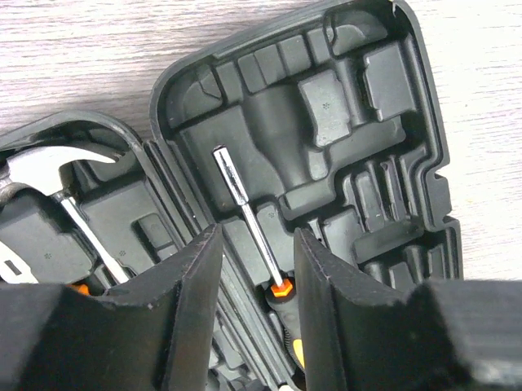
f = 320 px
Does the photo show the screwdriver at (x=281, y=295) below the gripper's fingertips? Yes
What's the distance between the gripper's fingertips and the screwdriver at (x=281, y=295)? 7.5 cm
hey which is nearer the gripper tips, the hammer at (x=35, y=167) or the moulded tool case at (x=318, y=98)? The moulded tool case
